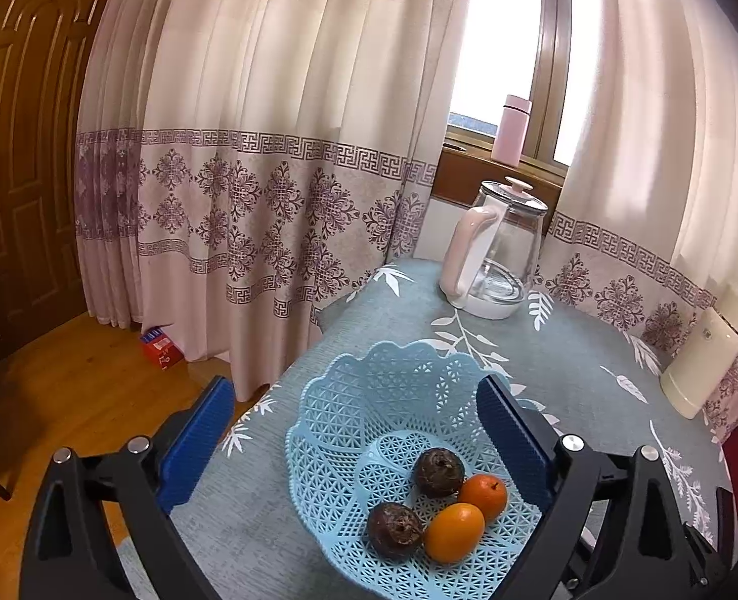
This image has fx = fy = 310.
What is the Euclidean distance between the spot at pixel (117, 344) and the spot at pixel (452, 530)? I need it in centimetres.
Straight line: 146.5cm.
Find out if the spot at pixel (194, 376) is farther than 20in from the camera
Yes
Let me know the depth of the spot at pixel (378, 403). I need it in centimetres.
Somewhere near 25.3cm.
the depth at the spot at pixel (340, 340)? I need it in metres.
The spot at pixel (340, 340) sits about 0.331m away.
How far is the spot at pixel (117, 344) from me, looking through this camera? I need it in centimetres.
The camera is 104.1cm from the spot at pixel (117, 344).
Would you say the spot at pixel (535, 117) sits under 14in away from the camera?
No
